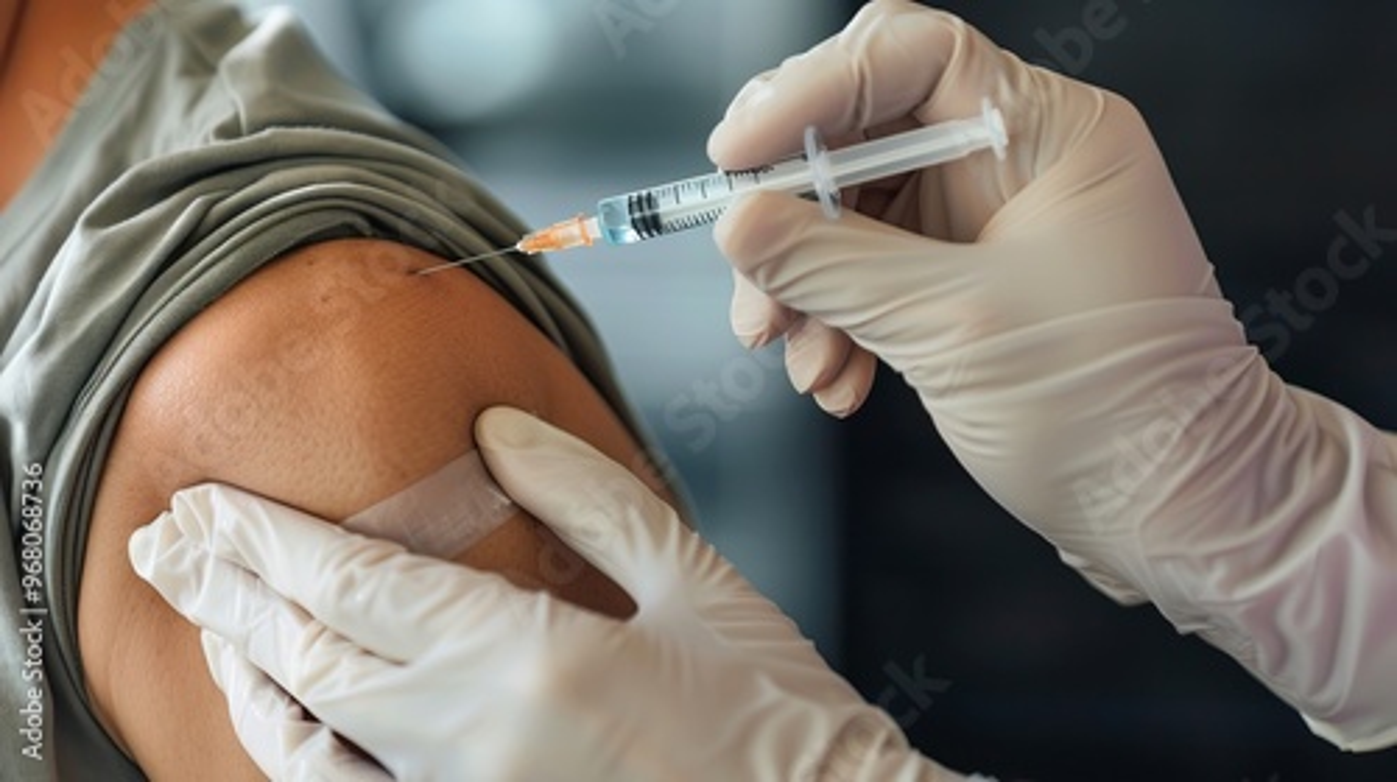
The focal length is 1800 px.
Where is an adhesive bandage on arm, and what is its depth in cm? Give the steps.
Position in the image: (440, 509)
Endpoints: (347, 529), (507, 495)
Size in pixels = √((507 − 347)² + (529 − 495)²) = 164 px
Physical size ≈ 3.9 cm
Distance = focal length × physical size / size in pixels = 1800 × 3.9 / 164 = 42.8 cm
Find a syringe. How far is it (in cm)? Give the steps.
Position in the image: (778, 174)
Endpoints: (426, 269), (1001, 124)
Size in pixels = √((1001 − 426)² + (269 − 124)²) = 593 px
Physical size ≈ 14.6 cm
Distance = focal length × physical size / size in pixels = 1800 × 14.6 / 593 = 44.3 cm
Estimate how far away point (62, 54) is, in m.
0.528
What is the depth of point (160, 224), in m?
0.453
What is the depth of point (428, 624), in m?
0.414
